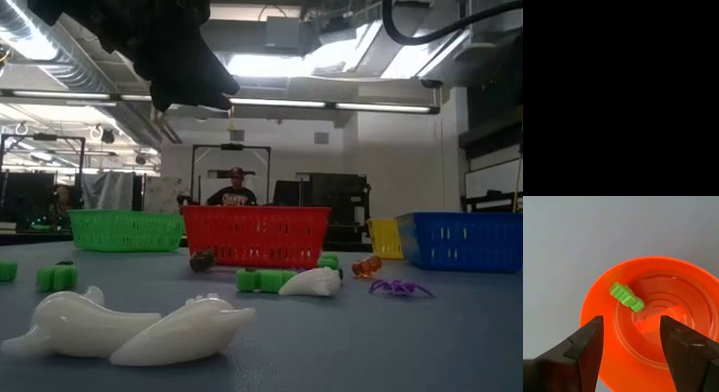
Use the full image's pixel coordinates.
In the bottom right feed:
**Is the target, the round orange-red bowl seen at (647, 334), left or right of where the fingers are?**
right

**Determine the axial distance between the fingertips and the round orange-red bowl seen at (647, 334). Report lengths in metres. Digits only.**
0.050

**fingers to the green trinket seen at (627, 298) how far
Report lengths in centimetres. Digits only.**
3.8

